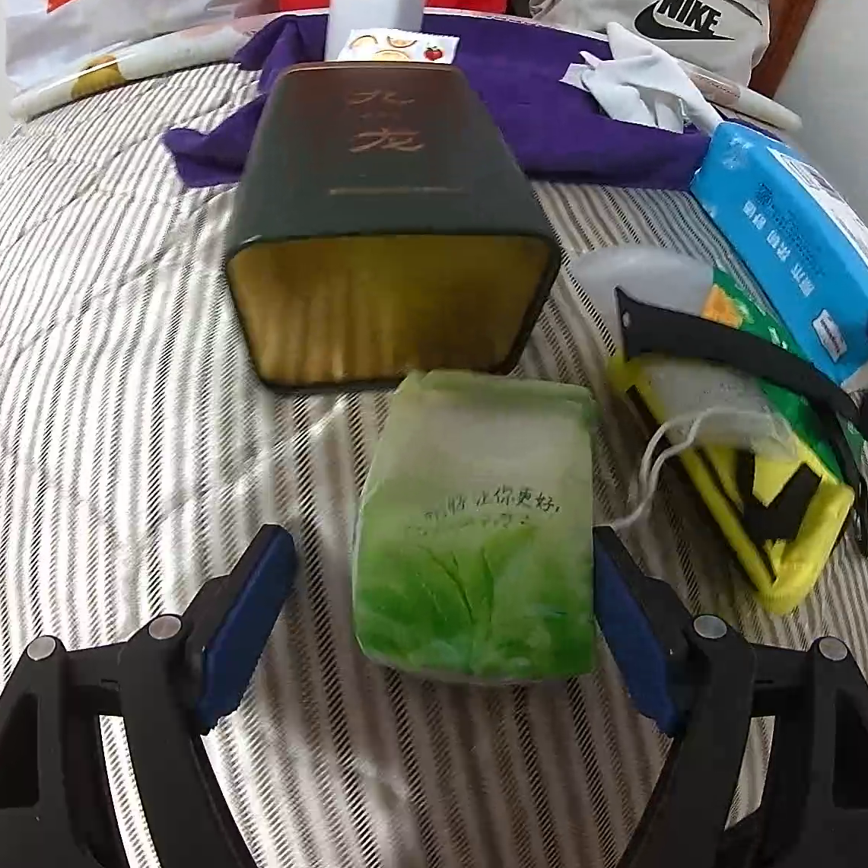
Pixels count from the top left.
Of the green packet at (472, 549) and the purple cloth at (557, 131), the one nearer the lens is the green packet.
The green packet at (472, 549) is approximately 0.056 metres in width.
